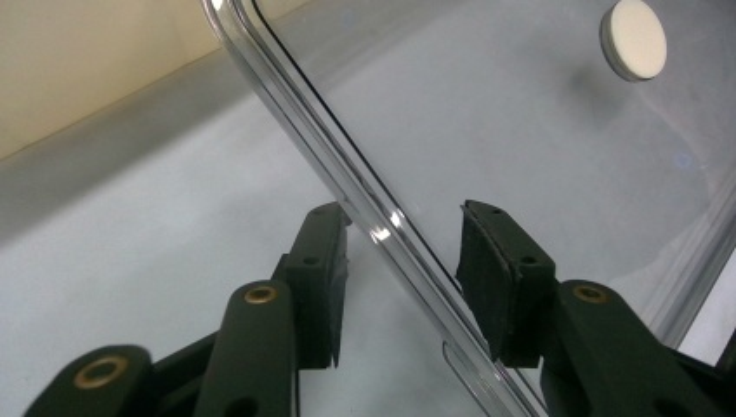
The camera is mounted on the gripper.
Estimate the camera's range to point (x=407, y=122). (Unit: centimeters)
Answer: 15.8
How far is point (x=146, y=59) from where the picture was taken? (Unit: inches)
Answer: 5.0
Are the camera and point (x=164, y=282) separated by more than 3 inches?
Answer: yes
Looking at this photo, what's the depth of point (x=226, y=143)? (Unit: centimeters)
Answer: 13.8
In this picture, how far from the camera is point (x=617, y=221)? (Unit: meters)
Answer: 0.165
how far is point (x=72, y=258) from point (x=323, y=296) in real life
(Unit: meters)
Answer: 0.093
